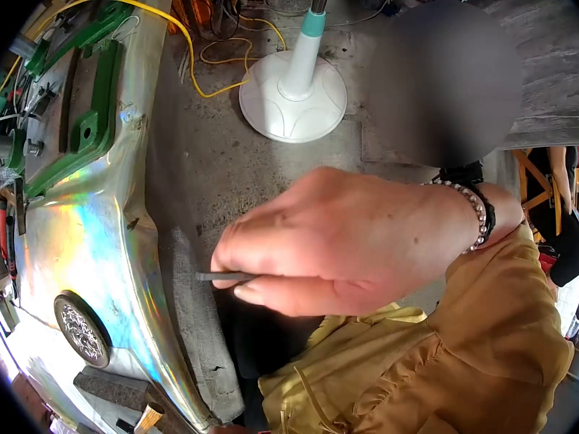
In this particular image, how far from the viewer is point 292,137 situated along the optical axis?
675 mm

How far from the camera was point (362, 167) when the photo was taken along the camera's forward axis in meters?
0.77

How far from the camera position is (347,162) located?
75.2cm

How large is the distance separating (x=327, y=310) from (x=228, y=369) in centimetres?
29.3

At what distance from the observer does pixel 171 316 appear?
0.770ft

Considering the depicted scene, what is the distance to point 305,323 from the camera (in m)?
0.30

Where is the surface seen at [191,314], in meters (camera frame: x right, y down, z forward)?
(-0.132, 0.128, 0.253)

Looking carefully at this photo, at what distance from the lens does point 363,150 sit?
74.3cm

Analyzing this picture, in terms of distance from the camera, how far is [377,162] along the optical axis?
0.76 metres

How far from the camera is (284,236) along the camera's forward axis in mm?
75

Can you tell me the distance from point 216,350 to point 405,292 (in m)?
0.29

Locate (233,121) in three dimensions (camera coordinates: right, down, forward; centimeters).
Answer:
(-19.3, -31.8, 68.4)

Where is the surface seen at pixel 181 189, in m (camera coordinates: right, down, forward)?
(-0.184, -0.045, 0.343)

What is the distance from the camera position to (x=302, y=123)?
2.172ft
